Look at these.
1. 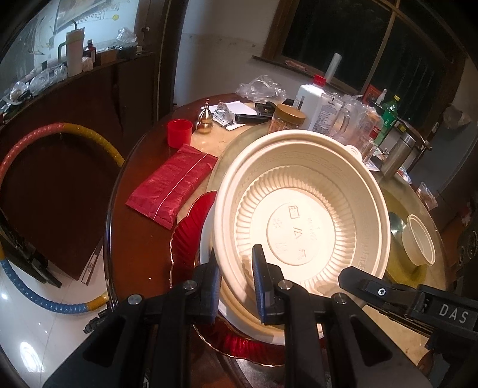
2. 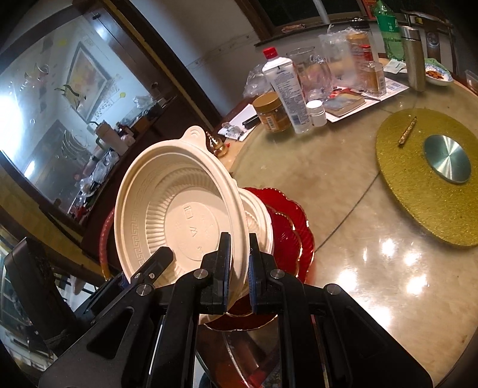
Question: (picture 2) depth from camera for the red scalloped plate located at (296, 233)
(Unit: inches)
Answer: 8.4 inches

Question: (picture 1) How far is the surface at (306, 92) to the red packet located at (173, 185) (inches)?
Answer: 13.6 inches

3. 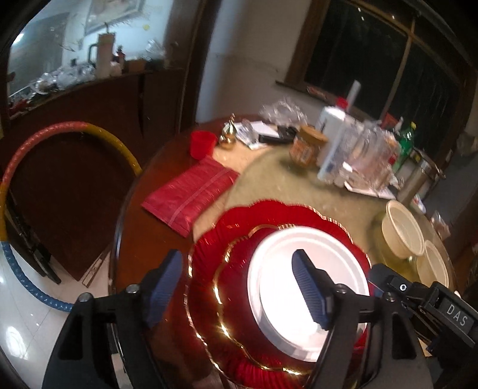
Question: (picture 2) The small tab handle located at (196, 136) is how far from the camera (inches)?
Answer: 5.3 inches

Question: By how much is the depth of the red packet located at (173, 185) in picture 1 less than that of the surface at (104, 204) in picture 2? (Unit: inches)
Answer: 22.4 inches

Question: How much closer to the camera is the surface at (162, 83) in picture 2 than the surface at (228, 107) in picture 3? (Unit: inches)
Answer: 15.5 inches

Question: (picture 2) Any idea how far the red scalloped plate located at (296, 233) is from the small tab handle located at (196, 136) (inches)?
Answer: 6.3 inches

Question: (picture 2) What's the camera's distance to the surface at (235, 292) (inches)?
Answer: 3.9 inches

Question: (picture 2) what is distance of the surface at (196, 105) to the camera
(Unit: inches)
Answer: 61.5 inches

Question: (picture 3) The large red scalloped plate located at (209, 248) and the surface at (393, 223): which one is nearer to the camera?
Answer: the large red scalloped plate located at (209, 248)

